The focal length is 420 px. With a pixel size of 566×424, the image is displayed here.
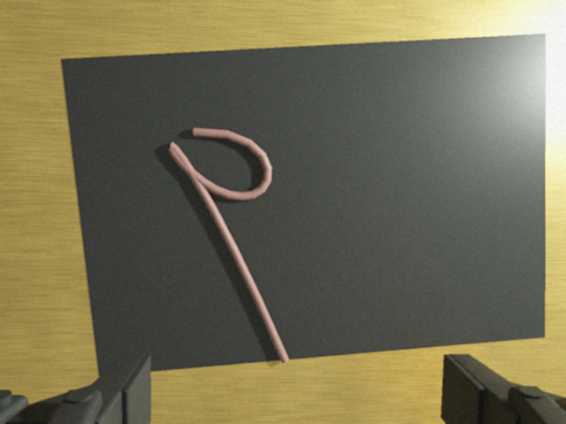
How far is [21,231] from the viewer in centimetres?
33.4

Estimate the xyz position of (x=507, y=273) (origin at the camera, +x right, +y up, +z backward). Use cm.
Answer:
(19.1, -5.2, -35.8)

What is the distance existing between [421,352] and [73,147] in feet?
1.09

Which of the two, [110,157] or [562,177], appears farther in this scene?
[562,177]

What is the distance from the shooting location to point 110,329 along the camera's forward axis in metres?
0.34

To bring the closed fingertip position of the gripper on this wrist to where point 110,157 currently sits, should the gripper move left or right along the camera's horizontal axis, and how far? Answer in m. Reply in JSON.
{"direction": "left", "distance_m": 0.139}

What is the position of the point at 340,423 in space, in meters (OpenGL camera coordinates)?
(0.049, -0.184, -0.365)

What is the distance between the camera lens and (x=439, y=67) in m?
0.34

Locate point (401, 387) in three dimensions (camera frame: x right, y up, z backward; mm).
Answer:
(102, -152, -365)

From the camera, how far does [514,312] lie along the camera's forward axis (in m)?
0.36

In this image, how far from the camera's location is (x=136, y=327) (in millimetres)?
346

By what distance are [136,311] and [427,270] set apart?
244mm

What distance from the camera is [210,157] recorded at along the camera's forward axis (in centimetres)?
33.5

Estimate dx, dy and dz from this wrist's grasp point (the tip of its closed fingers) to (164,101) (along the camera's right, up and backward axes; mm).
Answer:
(-97, 132, -220)

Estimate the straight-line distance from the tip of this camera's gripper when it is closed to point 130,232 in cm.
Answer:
26.3

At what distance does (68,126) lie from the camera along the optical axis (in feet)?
1.07

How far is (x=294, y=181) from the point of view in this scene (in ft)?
1.12

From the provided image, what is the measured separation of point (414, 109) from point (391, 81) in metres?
0.03

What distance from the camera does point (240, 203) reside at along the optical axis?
0.34 meters

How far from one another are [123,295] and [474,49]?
13.59 inches

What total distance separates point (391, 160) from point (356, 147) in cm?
3.0

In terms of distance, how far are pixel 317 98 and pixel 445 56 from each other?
107 millimetres

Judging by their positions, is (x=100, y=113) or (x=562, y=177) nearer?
(x=100, y=113)

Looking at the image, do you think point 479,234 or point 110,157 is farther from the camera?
point 479,234
